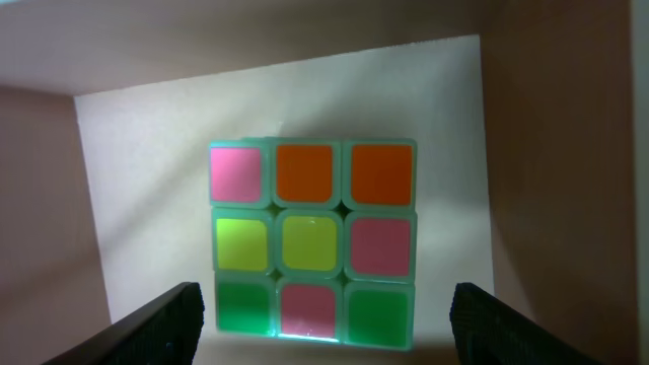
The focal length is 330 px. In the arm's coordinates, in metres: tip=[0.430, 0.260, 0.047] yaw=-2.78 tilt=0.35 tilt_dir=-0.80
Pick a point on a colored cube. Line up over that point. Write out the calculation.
Colored cube: at (379, 232)
Where the gripper would land: (320, 301)
Gap right in the image ≈ 0.016 m
Gap up in the image ≈ 0.023 m
Image right, in the arm's axes = (cos(yaw), sin(yaw)) = (cos(-2.78), sin(-2.78)) = (-0.935, -0.354)
Image up, in the arm's axes = (-sin(yaw), cos(yaw)) = (0.354, -0.935)
Move = gap right × image right + gap up × image up = 0.016 × (-0.935, -0.354) + 0.023 × (0.354, -0.935) = (-0.007, -0.027) m
Target = tip + move = (0.430, 0.260) + (-0.007, -0.027) = (0.423, 0.233) m
Length of the move = √((-0.007)² + (-0.027)²) = 0.028 m
Lined up before moving (within 0.02 m)? 0.028 ≥ 0.02, so no
